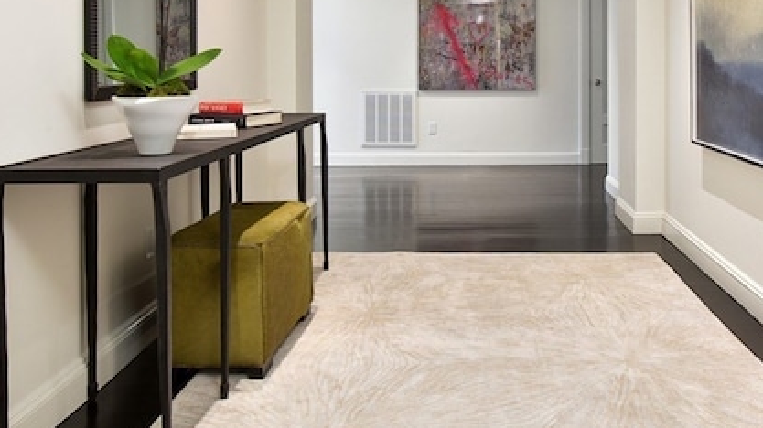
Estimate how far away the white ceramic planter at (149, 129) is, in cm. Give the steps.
Opposite edges: (112, 100), (195, 100)
Real size ≈ 23.6 cm
Apparent size = 195 − 112 = 83 px
Focal length ≈ 730 px
Distance from the camera = focal length × real size / apparent size = 730 × 23.6 / 83 = 207.6 cm
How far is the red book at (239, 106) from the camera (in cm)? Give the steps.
Opposite edges: (197, 108), (280, 108)
Real size ≈ 34.5 cm
Apparent size = 280 − 197 = 83 px
Distance from the camera = focal length × real size / apparent size = 730 × 34.5 / 83 = 303.4 cm
